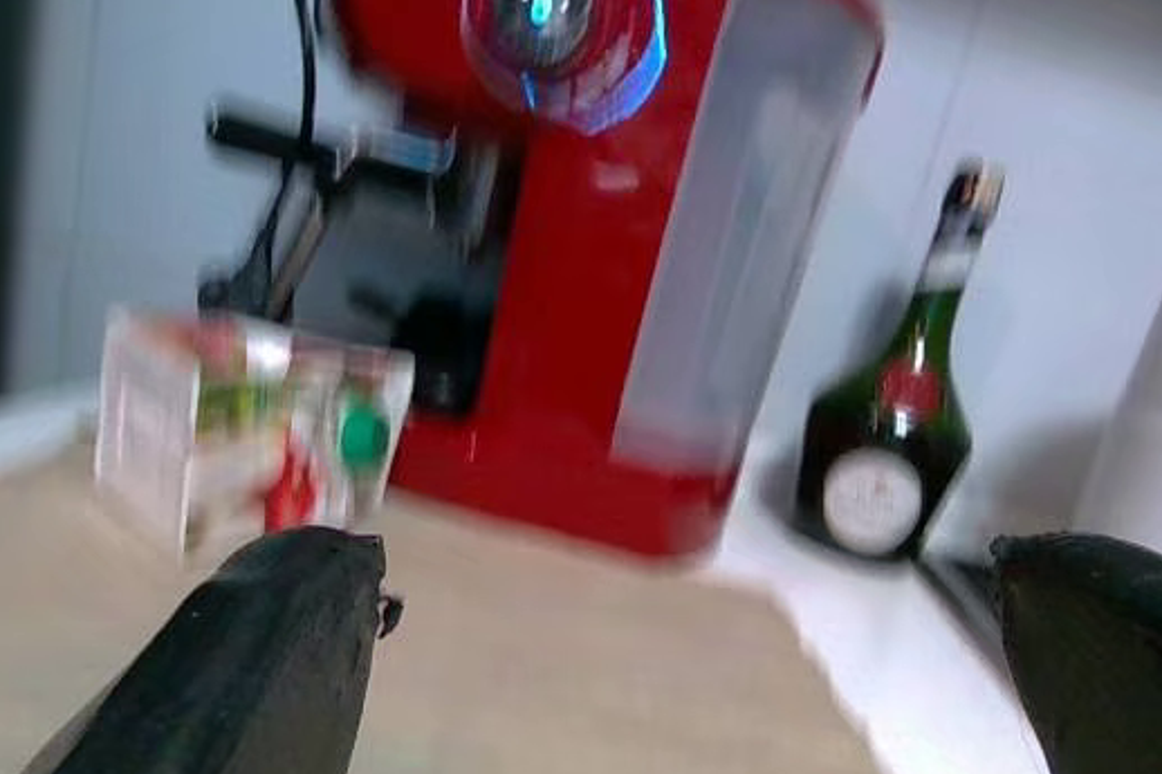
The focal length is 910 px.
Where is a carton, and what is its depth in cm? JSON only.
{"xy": [245, 422], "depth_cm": 31.5}
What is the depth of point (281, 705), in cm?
7.0
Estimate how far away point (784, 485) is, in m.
0.639
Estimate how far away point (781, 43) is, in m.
0.390
